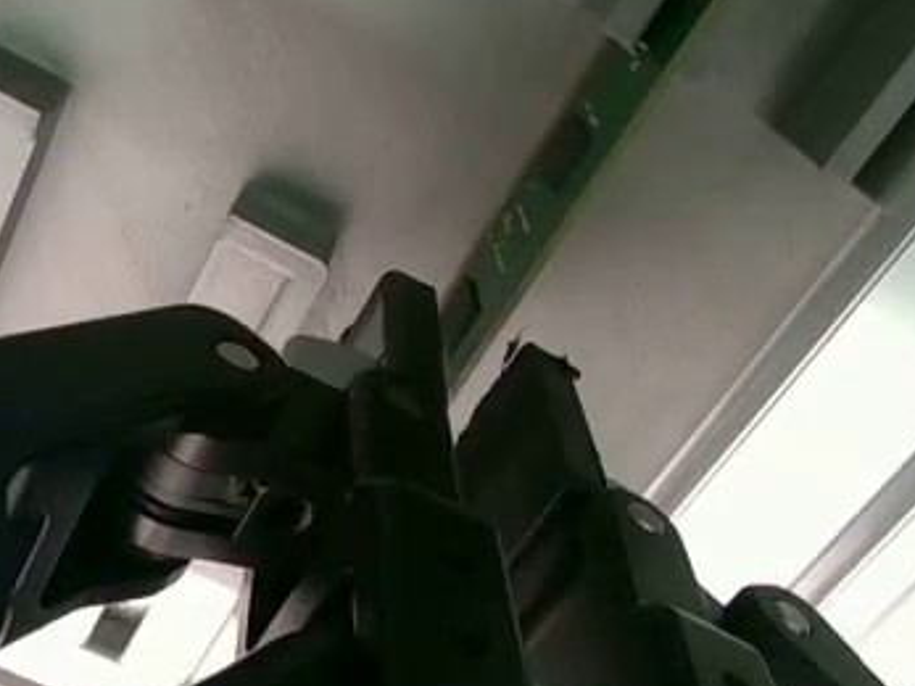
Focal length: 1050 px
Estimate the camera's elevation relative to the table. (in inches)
It's 6.4 inches up.
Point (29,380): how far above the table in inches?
It's 3.1 inches up.
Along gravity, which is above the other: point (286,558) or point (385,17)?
It's point (286,558).
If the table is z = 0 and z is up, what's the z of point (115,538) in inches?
Its height is 3.0 inches.
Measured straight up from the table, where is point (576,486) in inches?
Its height is 2.1 inches.
